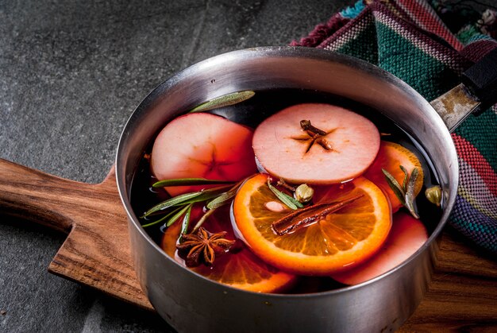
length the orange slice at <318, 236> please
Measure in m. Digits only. 0.073
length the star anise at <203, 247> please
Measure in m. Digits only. 0.027
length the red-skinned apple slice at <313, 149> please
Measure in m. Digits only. 0.065
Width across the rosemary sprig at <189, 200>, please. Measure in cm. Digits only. 2.5
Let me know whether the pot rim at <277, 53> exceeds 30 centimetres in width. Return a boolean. false
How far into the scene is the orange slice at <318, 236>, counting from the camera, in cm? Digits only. 49.8
